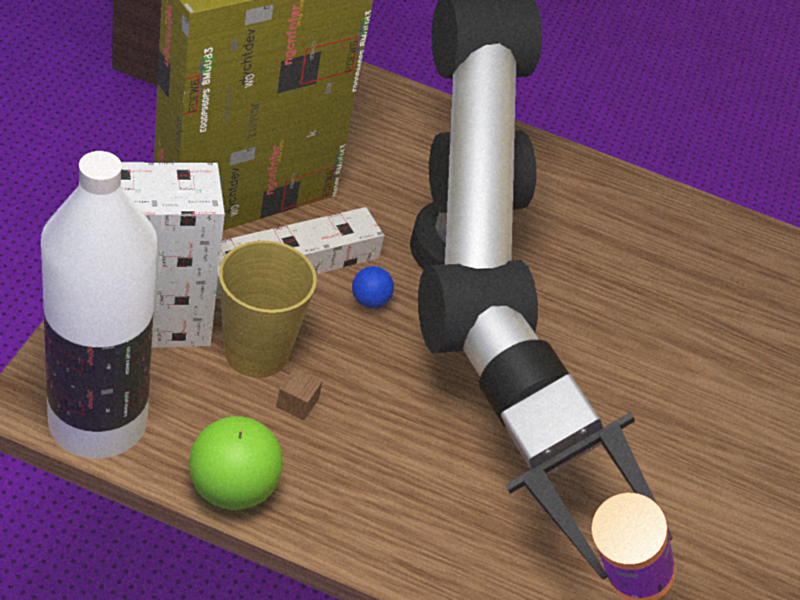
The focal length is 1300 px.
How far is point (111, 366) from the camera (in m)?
1.062
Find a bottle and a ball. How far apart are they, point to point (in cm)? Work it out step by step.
Bottle: at (98, 313), depth ≈ 101.0 cm
Ball: at (373, 287), depth ≈ 129.8 cm
Gap across the image ≈ 20.9 cm
Depth gap = 129.8 - 101.0 = 28.8 cm
Total distance = sqrt(gap across the image^2 + depth gap^2) = sqrt(20.9^2 + 28.8^2) = 35.6 cm
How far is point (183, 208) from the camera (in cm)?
112.3
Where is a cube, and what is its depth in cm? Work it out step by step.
Position in the image: (299, 394)
Edge pixels: (289, 413), (308, 374)
Size in the image = sqrt((308 - 289)^2 + (413 - 374)^2) = 43 px
Actual size ≈ 4.1 cm
Depth = focal length * actual size / size in the image = 1300 * 4.1 / 43 = 124.0 cm
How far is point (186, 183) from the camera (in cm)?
114.4
